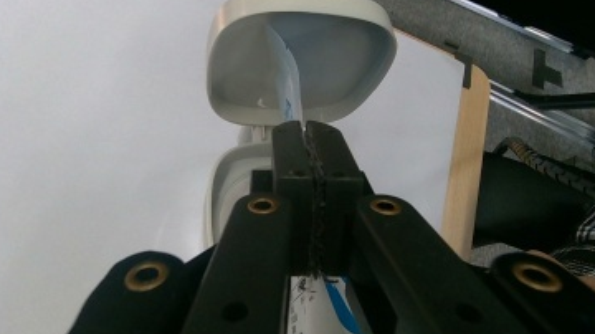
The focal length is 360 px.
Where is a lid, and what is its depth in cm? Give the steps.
Position in the image: (301, 48)
Edge pixels: (207, 56), (394, 56)
Span in the image = 394 − 207 = 187 px
Real span ≈ 7.3 cm
Distance = focal length × real span / span in the image = 360 × 7.3 / 187 = 14.1 cm
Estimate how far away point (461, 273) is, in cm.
6.0
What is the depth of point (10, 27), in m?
0.29
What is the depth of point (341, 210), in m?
0.09
